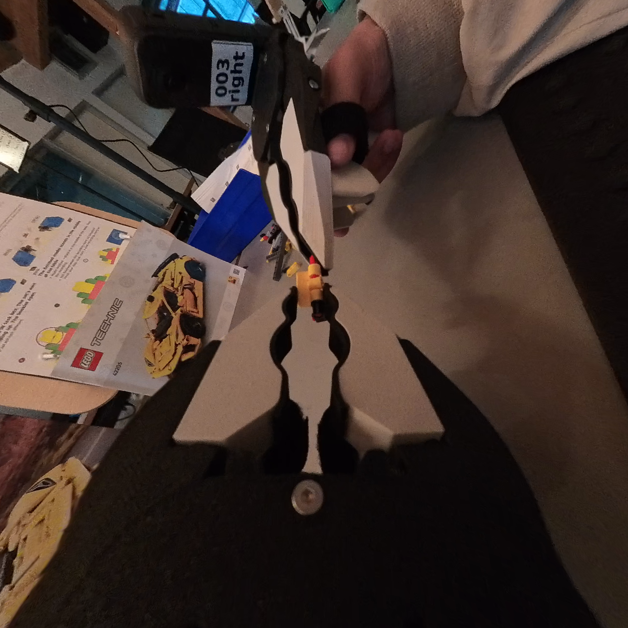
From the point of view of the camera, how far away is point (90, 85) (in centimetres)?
390.5

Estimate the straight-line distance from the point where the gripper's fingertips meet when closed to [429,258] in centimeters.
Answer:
10.3

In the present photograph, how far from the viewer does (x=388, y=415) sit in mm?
69

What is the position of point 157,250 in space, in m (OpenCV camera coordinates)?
(-0.268, -0.109, 0.451)

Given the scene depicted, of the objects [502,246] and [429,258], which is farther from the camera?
[429,258]

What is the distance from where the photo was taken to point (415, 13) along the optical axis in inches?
6.57

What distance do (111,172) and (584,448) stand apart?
17.510ft

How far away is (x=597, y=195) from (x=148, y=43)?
24.0 centimetres

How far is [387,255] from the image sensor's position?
0.235 meters

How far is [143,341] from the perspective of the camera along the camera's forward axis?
38.4 centimetres

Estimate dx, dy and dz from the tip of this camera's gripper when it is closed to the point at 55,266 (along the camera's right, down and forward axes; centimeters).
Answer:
(-41.4, -6.1, 26.9)

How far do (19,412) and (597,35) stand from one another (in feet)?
2.254

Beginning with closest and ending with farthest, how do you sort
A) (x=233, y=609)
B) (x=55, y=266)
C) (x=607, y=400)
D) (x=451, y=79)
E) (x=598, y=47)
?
(x=233, y=609) → (x=607, y=400) → (x=598, y=47) → (x=451, y=79) → (x=55, y=266)

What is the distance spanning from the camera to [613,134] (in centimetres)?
12.1

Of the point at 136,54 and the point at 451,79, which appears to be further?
the point at 451,79

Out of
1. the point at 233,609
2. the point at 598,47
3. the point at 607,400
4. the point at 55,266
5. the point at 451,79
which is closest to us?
the point at 233,609

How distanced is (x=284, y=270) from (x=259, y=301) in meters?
0.069

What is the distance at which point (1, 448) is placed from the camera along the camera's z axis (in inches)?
12.61

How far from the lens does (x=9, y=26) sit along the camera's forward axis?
3.084m

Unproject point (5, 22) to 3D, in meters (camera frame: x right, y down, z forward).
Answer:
(-3.548, -3.356, 3.029)

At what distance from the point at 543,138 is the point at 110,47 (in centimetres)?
672.6

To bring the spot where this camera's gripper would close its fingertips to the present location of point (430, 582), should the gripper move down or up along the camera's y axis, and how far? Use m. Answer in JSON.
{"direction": "down", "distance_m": 0.055}

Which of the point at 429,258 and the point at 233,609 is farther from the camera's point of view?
the point at 429,258

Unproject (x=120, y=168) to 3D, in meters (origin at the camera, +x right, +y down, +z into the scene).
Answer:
(-2.908, -2.190, 3.960)

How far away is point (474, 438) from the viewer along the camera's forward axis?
0.210 ft

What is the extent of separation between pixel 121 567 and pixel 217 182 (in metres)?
0.735

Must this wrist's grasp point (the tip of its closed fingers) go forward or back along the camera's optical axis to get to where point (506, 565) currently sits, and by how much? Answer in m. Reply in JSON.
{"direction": "back", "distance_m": 0.111}
